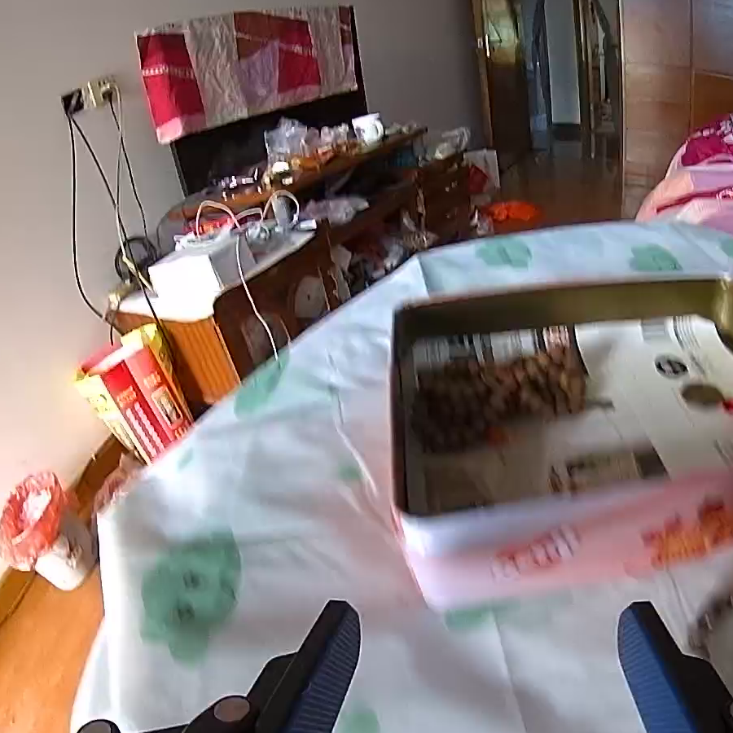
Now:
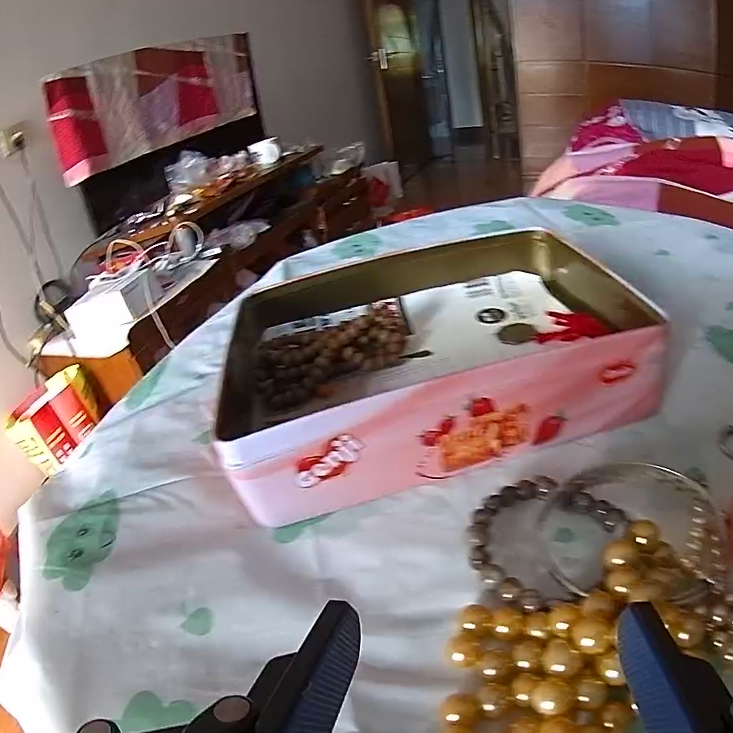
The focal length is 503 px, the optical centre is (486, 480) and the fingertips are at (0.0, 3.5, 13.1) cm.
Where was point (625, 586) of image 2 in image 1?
out of view
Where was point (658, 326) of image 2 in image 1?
out of view
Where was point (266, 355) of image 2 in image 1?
[430, 386]
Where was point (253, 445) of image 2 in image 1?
[452, 529]
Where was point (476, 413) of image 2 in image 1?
[703, 515]
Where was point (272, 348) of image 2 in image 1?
[436, 377]
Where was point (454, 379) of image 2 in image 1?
[687, 479]
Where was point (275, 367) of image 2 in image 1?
[440, 402]
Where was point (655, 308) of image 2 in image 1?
out of view
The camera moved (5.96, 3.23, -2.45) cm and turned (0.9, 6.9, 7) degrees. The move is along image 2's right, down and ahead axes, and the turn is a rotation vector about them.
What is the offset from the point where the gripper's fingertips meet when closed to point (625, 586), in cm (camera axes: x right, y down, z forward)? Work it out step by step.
Same point in image 1: out of view, so can't triangulate
Estimated depth ≈ 14.2 cm
Right of the camera ≈ 4.1 cm
Down from the camera ≈ 3.1 cm
From the fingertips = (right, down, depth) - fingertips = (4.1, 3.1, 14.2) - (0.0, 3.5, 13.1) = (4.1, -0.4, 1.1) cm
Would the fingertips close on that exact spot? maybe
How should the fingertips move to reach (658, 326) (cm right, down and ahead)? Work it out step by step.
Same point in image 1: out of view, so can't triangulate
Estimated depth ≈ 19.4 cm
Right of the camera ≈ 7.2 cm
Down from the camera ≈ -6.4 cm
From the fingertips = (right, down, depth) - fingertips = (7.2, -6.4, 19.4) - (0.0, 3.5, 13.1) = (7.2, -9.9, 6.3) cm
Would the fingertips close on that exact spot? no
